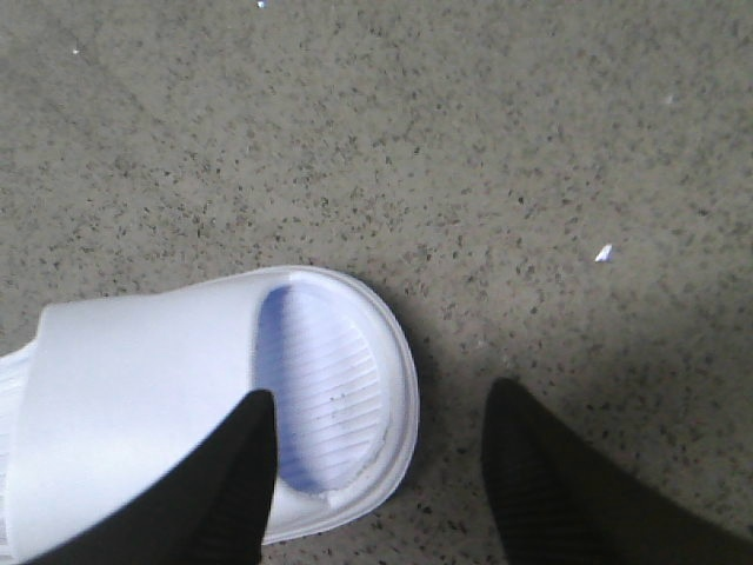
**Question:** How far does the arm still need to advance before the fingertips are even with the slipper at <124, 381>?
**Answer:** around 6.7 centimeters

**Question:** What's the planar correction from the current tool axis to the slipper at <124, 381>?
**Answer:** left by 8.3 centimeters, down by 2.9 centimeters

